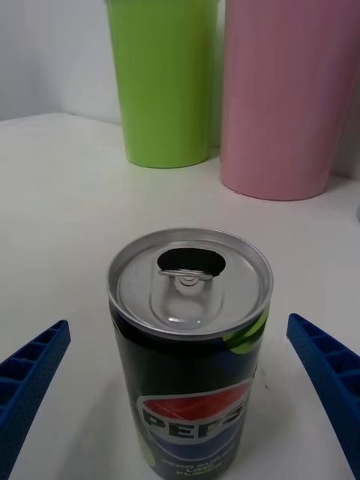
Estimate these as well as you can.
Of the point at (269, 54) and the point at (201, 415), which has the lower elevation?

The point at (201, 415).

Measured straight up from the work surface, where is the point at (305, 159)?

Around 2.1 in.

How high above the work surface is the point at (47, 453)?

Around 0.0 in.

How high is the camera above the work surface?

Around 6.4 in.

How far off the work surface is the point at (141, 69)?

Around 5.5 in.

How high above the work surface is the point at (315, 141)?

Around 2.9 in.

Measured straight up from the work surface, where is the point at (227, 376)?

Around 3.2 in.

